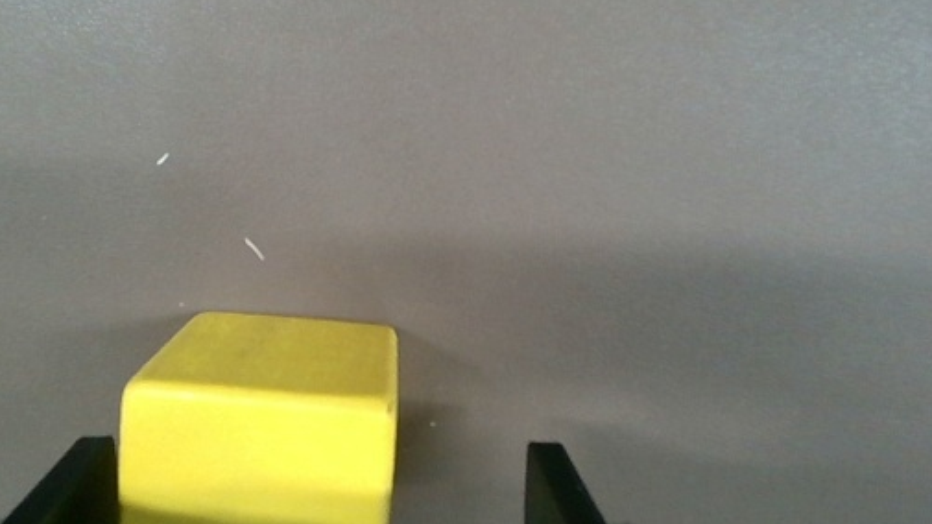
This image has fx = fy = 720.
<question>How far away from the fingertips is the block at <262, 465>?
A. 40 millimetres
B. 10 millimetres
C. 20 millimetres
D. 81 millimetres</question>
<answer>A</answer>
